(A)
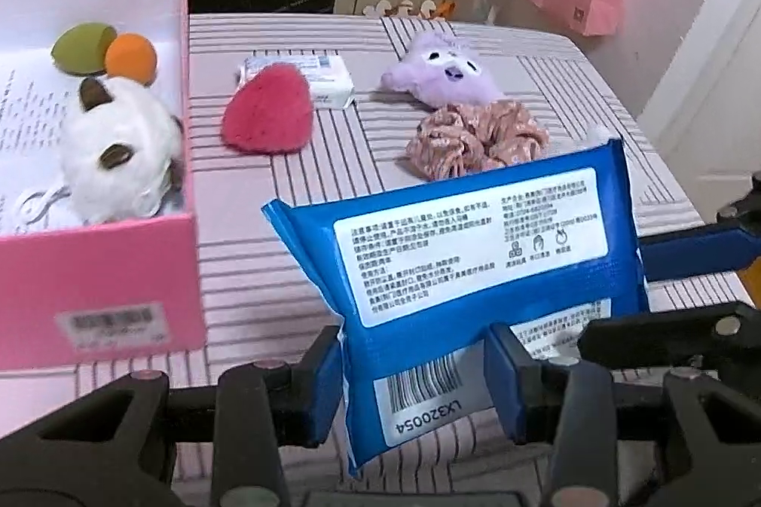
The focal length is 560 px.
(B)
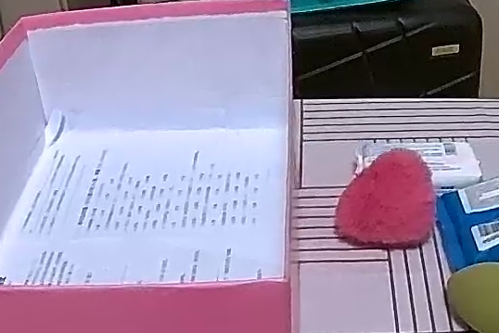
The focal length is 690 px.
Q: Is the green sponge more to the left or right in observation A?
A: left
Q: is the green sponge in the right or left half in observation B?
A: right
